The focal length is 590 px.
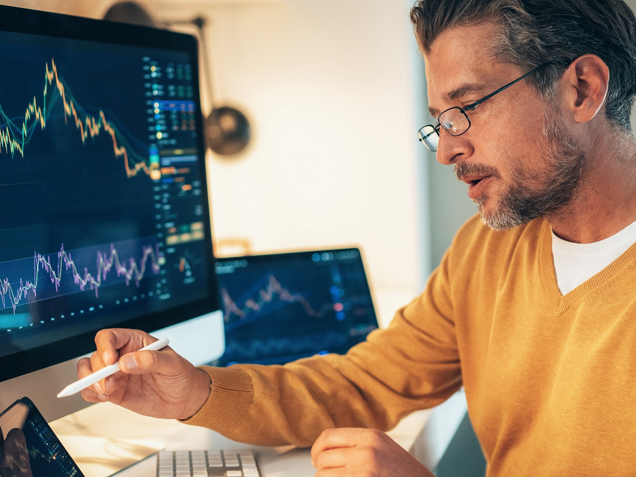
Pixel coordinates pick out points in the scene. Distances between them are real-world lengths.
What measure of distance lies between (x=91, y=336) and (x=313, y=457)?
0.33m

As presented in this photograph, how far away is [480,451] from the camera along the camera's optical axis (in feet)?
5.73

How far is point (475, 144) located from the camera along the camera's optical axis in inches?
33.4

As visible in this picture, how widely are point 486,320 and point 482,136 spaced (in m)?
0.31

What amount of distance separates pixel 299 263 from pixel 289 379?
427mm

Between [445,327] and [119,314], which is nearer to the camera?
[119,314]

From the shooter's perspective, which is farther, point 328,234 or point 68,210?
point 328,234

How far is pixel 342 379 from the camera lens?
938mm

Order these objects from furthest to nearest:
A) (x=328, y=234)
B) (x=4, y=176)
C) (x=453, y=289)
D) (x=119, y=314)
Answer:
1. (x=328, y=234)
2. (x=453, y=289)
3. (x=119, y=314)
4. (x=4, y=176)

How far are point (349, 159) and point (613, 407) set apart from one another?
3.58 feet

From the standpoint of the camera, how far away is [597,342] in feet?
2.50

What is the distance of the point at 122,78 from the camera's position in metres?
0.83

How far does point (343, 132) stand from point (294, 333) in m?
0.70

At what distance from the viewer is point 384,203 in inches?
66.4

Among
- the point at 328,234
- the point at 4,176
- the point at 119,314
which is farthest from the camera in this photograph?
the point at 328,234

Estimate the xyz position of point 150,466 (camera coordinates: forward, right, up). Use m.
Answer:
(0.80, -0.23, -0.31)

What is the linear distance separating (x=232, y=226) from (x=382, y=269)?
489mm

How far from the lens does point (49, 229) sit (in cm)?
73

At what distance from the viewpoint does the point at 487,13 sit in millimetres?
822

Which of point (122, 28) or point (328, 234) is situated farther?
point (328, 234)

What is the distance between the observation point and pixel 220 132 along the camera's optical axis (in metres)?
1.68

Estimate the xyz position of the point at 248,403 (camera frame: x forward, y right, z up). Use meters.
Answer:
(0.82, -0.10, -0.23)

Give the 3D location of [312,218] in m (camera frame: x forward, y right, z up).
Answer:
(1.77, -0.02, 0.06)
